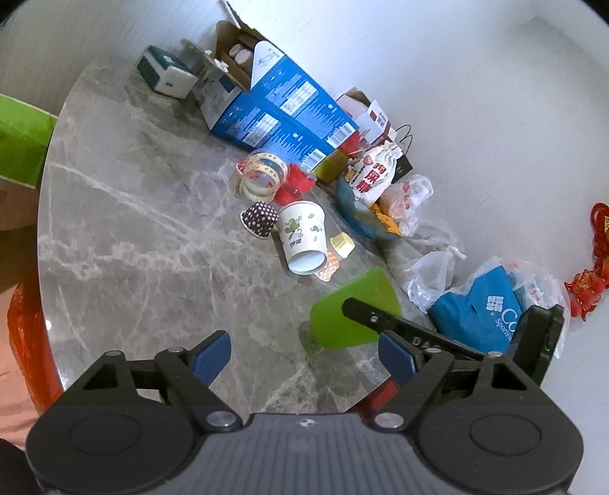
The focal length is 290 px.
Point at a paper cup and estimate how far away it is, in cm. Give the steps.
Location: (301, 225)
Opposite edges: (299, 201), (304, 274)
Apparent size = √((304 - 299)² + (274 - 201)²) = 73 px
Physical size ≈ 10.0 cm
Depth = focal length × physical size / apparent size = 290 × 10.0 / 73 = 39.7 cm
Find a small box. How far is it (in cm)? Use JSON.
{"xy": [166, 74], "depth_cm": 40.4}
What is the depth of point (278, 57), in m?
0.40
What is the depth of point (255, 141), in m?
0.55
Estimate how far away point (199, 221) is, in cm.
29.8
